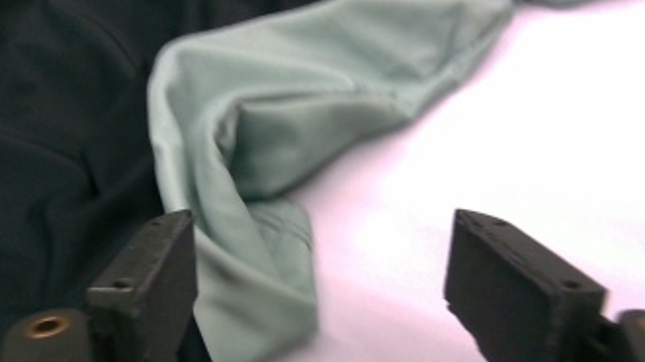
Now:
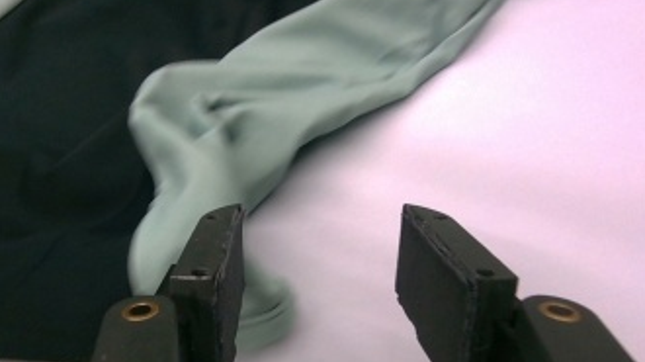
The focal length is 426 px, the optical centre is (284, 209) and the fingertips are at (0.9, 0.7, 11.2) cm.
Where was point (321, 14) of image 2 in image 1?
[328, 17]
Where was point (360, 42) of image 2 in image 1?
[364, 54]
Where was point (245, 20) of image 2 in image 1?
[234, 15]
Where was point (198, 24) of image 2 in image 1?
[183, 6]
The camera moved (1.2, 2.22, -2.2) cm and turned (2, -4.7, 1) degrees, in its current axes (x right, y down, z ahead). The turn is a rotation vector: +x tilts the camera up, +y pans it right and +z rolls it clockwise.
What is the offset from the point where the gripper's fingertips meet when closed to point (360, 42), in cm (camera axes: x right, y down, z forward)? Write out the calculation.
Match in image 1: (364, 54)
Lens distortion: small
Without the rotation = (364, 54) rotated by (-2, 4.7, -1) degrees = (397, 66)
Parallax in x = 397 - 360 = 37 px
Pixels from centre = 397 - 284 = 113 px
Depth = (focal length * move right - pixels from centre * move ahead) / parallax = (426 * 1.2 - 113 * (-2.2)) / 37 = (511.2 - (-248.6)) / 37 = 759.8 / 37 = 20.5 cm
Right of the camera = (x - centre x) * depth / focal length = (360 - 284) * 20.5 / 426 = 3.7 cm
Down from the camera = (y - centre y) * depth / focal length = (42 - 209) * 20.5 / 426 = -8.0 cm
From the fingertips = (right, down, depth) - fingertips = (3.7, -8.0, 20.5) - (0.9, 0.7, 11.2) = (2.8, -8.7, 9.3) cm
Between the fingers? no
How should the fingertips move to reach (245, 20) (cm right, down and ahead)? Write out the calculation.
Match in image 1: (234, 15)
Lens distortion: small
Without the rotation = (234, 15) rotated by (-2, 4.7, -1) degrees = (266, 34)
Parallax in x = 266 - 245 = 21 px
Pixels from centre = 266 - 284 = -18 px
Depth = (focal length * move right - pixels from centre * move ahead) / parallax = (426 * 1.2 - (-18) * (-2.2)) / 21 = (511.2 - 39.6) / 21 = 471.6 / 21 = 22.5 cm
Right of the camera = (x - centre x) * depth / focal length = (245 - 284) * 22.5 / 426 = -2.1 cm
Down from the camera = (y - centre y) * depth / focal length = (20 - 209) * 22.5 / 426 = -10.0 cm
From the fingertips = (right, down, depth) - fingertips = (-2.1, -10.0, 22.5) - (0.9, 0.7, 11.2) = (-3.0, -10.7, 11.3) cm
Between the fingers? no
